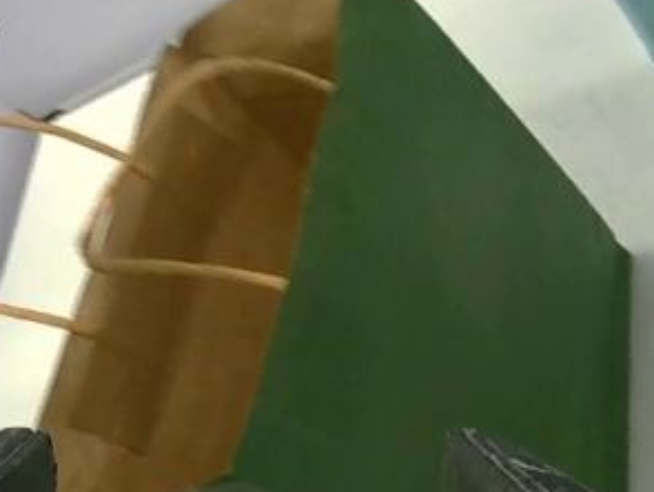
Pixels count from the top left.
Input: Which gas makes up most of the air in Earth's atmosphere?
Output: Nitrogen makes up most of Earth's air.
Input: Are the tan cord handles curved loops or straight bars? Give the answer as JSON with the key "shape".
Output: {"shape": "curved loops"}
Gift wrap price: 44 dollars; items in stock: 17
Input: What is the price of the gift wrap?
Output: 44 dollars
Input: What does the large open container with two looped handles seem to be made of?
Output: Paper
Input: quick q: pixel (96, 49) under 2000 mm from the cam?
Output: yes
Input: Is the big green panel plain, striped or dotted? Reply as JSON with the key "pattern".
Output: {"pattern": "plain"}
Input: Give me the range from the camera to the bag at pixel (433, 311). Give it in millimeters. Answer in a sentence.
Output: Its depth is about 325 mm.
